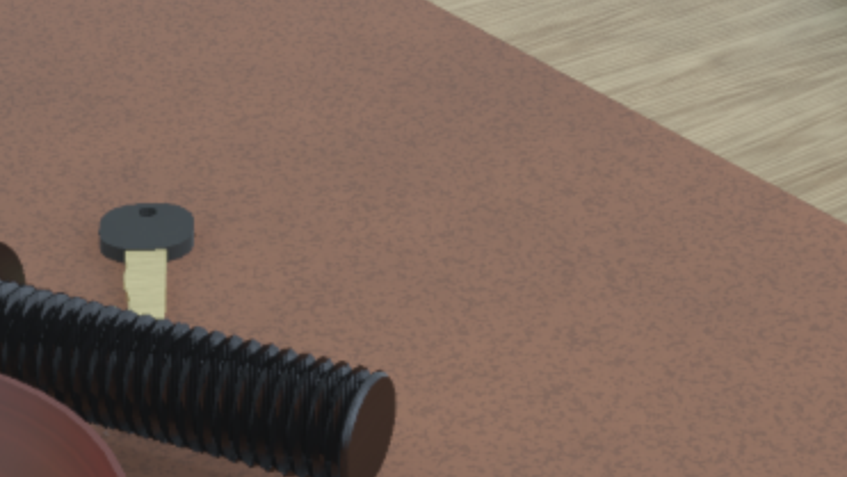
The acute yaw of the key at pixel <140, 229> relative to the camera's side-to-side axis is 85 deg.
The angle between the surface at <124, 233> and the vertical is 90 deg.
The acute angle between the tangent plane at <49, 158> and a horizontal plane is 0 deg.
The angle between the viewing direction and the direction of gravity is 61 deg.
